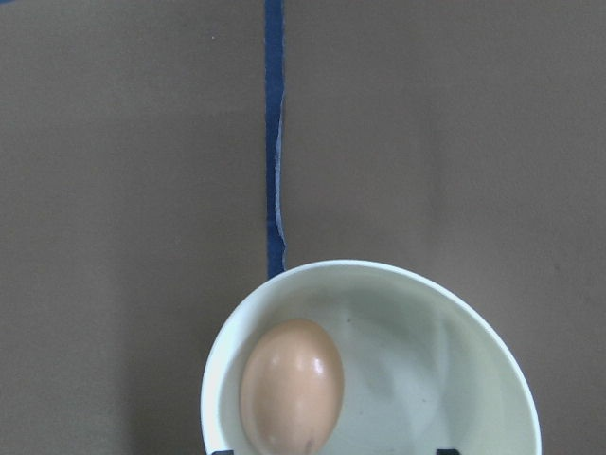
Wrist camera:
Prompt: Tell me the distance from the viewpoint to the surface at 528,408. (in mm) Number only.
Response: 139

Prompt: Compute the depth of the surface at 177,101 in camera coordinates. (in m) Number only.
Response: 0.230

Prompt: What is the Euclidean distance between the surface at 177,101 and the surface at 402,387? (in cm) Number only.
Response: 17.9

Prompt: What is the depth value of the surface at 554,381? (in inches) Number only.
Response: 7.1

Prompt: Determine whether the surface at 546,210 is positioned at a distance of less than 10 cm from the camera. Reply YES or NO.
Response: NO

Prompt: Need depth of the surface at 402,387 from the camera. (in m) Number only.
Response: 0.195

